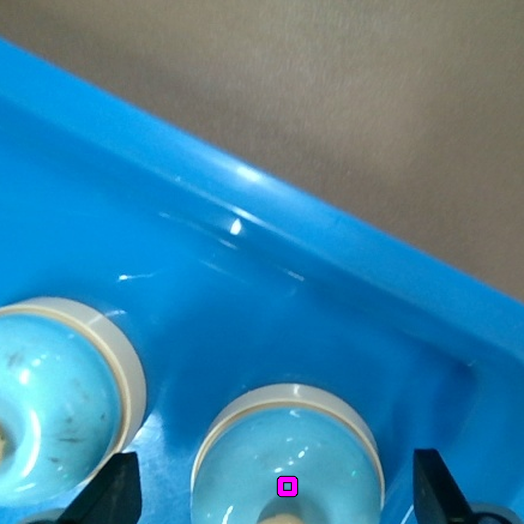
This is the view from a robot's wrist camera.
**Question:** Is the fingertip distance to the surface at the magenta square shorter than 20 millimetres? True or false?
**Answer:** false

